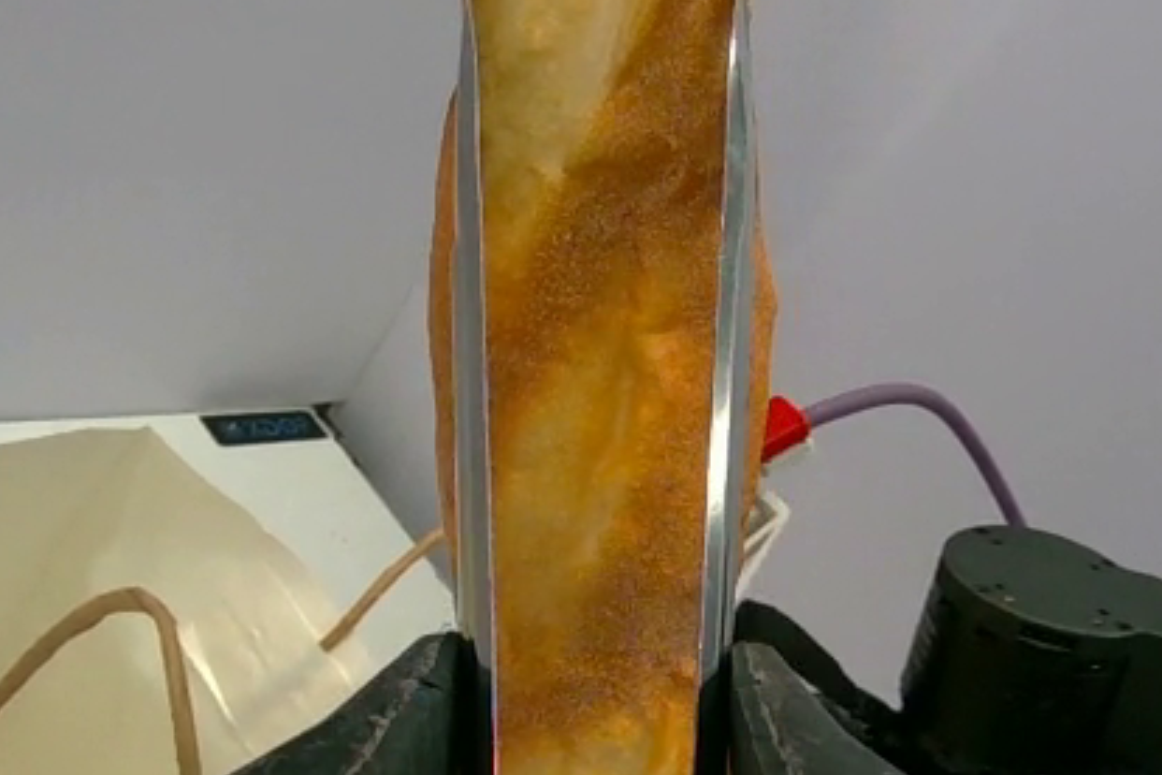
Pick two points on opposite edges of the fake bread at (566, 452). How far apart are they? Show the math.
Actual span ≈ 2.7 cm
Edge pixels: (492, 452), (705, 452)
Span in pixels = 705 − 492 = 213 px
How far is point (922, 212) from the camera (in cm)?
69.9
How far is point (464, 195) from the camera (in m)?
0.134
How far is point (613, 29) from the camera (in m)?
0.129
